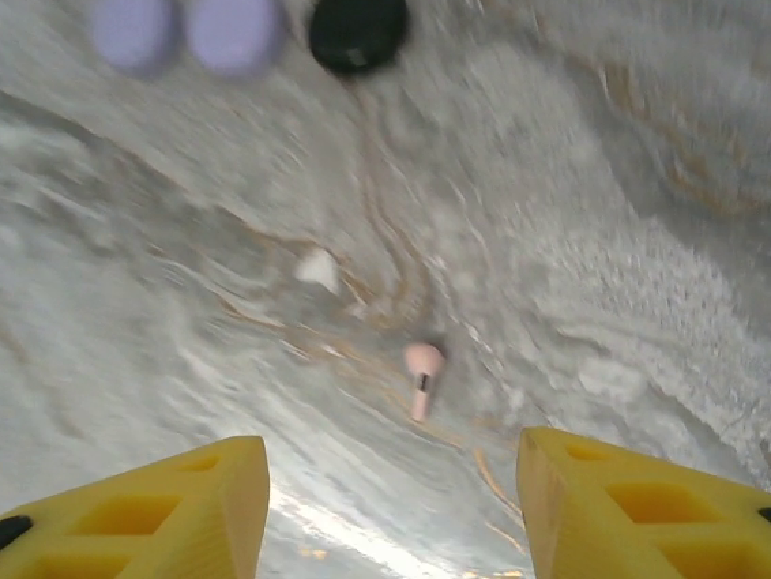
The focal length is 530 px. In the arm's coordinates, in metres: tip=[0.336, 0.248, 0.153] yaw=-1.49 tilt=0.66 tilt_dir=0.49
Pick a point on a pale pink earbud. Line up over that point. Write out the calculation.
Pale pink earbud: at (425, 360)
Spot straight below the gripper: (489, 387)
Error right in the image ≈ -0.024 m
Error up in the image ≈ 0.011 m
Image right, in the arm's axes = (cos(yaw), sin(yaw)) = (cos(-1.49), sin(-1.49)) = (0.081, -0.997)
Image up, in the arm's axes = (-sin(yaw), cos(yaw)) = (0.997, 0.081)
Move = error right × image right + error up × image up = -0.024 × (0.081, -0.997) + 0.011 × (0.997, 0.081) = (0.009, 0.025) m
Goal = tip + move = (0.336, 0.248) + (0.009, 0.025) = (0.345, 0.273) m
Length of the move = √(0.009² + 0.025²) = 0.027 m
Already lined up (within 0.02 m)? 0.027 ≥ 0.02, so no
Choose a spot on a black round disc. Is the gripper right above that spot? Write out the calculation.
Black round disc: at (358, 26)
Spot straight below the gripper: (489, 387)
Error right in the image ≈ -0.045 m
Error up in the image ≈ 0.158 m
Image right, in the arm's axes = (cos(yaw), sin(yaw)) = (cos(-1.49), sin(-1.49)) = (0.081, -0.997)
Image up, in the arm's axes = (-sin(yaw), cos(yaw)) = (0.997, 0.081)
Move = error right × image right + error up × image up = -0.045 × (0.081, -0.997) + 0.158 × (0.997, 0.081) = (0.154, 0.058) m
Goal = tip + move = (0.336, 0.248) + (0.154, 0.058) = (0.490, 0.306) m
Length of the move = √(0.154² + 0.058²) = 0.165 m
Lined up (within 0.02 m)? 0.165 ≥ 0.02, so no
